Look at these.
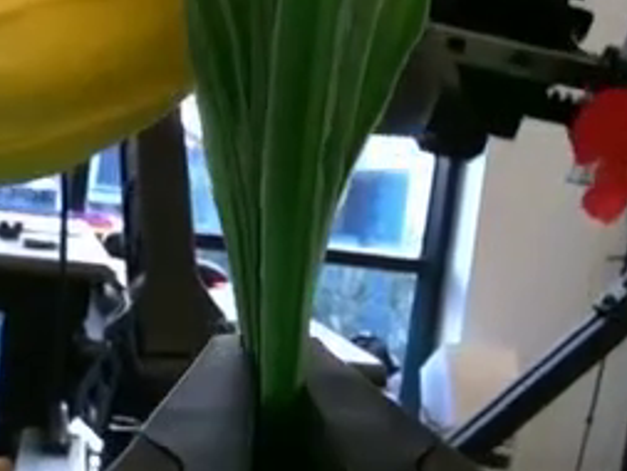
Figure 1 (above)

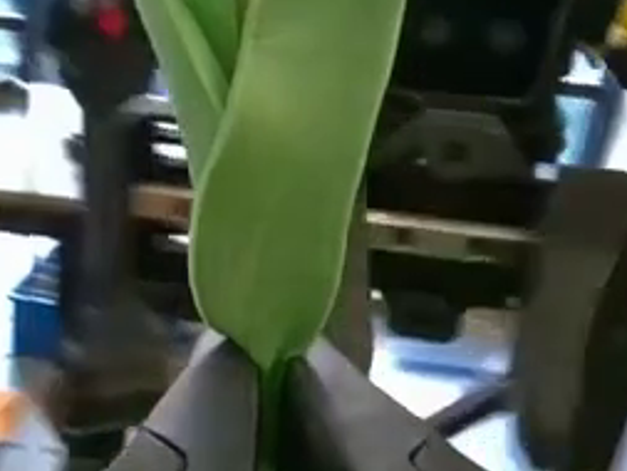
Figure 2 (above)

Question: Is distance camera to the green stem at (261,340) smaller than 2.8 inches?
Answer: no

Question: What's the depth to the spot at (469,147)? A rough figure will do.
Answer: approximately 8 inches

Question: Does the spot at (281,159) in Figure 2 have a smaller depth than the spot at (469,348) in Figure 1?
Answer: yes

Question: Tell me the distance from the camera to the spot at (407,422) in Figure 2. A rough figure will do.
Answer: approximately 3 inches

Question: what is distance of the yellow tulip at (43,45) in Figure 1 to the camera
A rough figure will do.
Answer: approximately 5 inches

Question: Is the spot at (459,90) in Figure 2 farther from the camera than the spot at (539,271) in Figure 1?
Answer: no

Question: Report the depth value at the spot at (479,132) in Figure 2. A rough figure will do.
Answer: approximately 8 inches

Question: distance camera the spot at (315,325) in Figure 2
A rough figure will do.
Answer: approximately 4 inches

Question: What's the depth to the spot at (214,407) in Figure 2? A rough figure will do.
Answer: approximately 3 inches

